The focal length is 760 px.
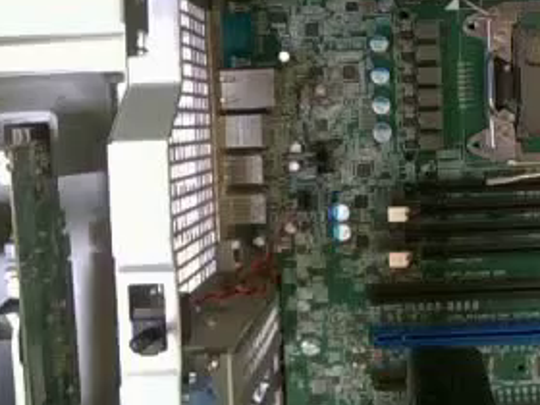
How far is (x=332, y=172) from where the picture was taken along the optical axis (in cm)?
35.7

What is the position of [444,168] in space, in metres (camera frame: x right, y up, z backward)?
(0.082, 0.016, -0.349)

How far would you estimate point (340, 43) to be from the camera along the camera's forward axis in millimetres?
351

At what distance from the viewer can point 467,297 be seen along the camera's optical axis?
1.154 feet

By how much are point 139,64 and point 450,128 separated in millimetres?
170

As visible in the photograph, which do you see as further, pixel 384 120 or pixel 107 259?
pixel 107 259

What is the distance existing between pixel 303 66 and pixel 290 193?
0.060 m

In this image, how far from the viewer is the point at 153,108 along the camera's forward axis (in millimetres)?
222

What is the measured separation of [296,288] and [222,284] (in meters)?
0.049

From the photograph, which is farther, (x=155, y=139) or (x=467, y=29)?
(x=467, y=29)

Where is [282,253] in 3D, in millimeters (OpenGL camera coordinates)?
(7, -24, -366)

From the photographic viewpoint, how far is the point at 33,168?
33.3cm

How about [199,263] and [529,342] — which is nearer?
[199,263]

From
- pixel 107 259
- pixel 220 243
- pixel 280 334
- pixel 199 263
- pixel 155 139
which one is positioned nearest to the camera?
pixel 155 139

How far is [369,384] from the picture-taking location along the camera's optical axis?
36.6 centimetres

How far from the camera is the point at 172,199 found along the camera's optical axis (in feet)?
0.737

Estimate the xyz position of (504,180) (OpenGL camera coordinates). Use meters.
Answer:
(0.107, 0.010, -0.337)

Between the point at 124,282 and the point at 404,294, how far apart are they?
17.1 centimetres

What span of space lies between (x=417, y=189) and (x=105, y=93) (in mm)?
162

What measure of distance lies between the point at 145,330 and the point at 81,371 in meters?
0.194

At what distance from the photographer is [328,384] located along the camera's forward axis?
14.54 inches

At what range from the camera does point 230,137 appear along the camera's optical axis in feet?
1.101

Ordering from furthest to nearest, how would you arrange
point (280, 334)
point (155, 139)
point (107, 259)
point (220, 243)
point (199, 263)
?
point (107, 259) > point (280, 334) > point (220, 243) > point (199, 263) > point (155, 139)
